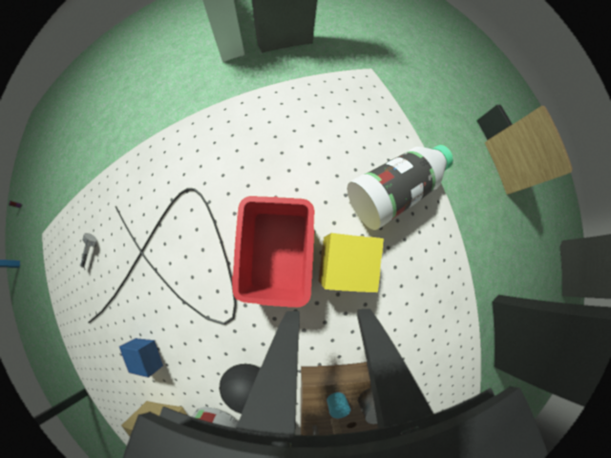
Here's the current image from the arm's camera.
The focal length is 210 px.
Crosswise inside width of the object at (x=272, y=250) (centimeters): 4.9
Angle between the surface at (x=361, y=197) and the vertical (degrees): 0
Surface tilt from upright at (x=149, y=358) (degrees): 0
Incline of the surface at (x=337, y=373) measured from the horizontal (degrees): 90
